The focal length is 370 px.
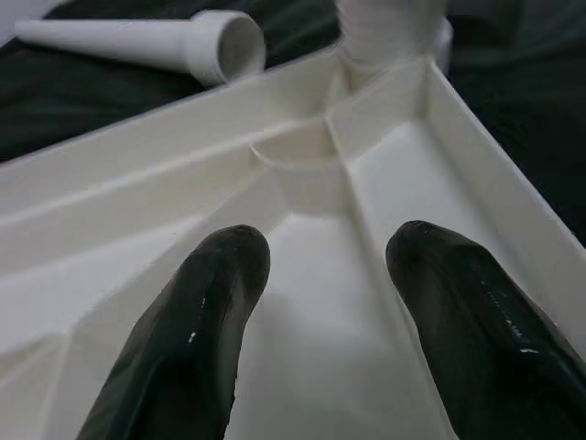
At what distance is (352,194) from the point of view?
160 mm

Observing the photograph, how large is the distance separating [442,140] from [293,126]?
0.071m

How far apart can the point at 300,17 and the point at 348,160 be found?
0.161 meters

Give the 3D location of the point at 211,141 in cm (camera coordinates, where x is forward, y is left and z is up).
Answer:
(20.4, 4.6, 4.3)

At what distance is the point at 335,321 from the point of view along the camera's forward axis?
0.404ft

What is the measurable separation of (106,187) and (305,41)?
0.157 metres

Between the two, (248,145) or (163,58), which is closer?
(248,145)

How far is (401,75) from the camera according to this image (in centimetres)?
17.2

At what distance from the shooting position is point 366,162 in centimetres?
17.1

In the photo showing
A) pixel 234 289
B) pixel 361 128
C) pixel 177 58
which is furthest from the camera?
pixel 177 58

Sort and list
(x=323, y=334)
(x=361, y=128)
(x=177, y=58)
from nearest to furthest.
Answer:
(x=323, y=334), (x=361, y=128), (x=177, y=58)

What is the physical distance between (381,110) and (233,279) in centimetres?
13.0

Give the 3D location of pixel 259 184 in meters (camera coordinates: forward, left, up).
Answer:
(0.162, 0.016, 0.016)

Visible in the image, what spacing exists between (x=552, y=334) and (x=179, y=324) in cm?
5.9

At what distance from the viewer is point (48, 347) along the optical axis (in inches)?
5.46

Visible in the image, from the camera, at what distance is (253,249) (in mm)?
91

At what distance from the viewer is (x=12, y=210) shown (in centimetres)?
21.3

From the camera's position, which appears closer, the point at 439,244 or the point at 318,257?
the point at 439,244

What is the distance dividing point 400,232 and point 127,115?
22.7cm

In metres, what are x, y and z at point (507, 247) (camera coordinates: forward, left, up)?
(0.124, -0.071, -0.009)

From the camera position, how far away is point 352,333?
118 millimetres

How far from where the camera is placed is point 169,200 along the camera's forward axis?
19.1 centimetres

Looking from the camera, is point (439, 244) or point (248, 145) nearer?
point (439, 244)
